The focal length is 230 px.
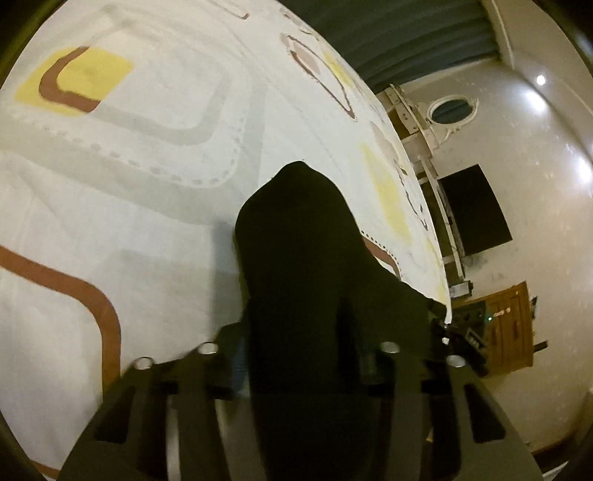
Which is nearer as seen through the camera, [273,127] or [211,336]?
[211,336]

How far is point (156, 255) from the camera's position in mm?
92

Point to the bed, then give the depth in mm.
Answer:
(148, 207), 93 mm

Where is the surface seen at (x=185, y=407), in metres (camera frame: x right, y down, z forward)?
(-0.032, 0.046, 0.046)

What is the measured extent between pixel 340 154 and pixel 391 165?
384 millimetres

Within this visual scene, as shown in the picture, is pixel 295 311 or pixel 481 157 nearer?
pixel 295 311

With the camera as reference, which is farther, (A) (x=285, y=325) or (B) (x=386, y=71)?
(B) (x=386, y=71)

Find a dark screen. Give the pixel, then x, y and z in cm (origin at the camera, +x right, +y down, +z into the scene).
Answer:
(474, 210), at (157.0, -31.9, 154.5)

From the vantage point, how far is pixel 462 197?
1650 millimetres

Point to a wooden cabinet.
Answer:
[511,326]

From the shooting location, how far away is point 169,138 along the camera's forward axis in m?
0.111

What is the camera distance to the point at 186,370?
62 millimetres

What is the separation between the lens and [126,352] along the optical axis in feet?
0.218

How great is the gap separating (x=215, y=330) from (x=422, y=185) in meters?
2.330

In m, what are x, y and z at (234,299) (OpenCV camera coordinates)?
(-0.034, 0.029, 0.117)

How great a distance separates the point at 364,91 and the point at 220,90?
1050 millimetres

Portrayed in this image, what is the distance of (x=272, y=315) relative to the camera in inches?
3.88

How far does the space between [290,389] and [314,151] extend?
0.235m

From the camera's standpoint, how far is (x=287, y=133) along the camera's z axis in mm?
212

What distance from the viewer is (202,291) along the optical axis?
104 mm
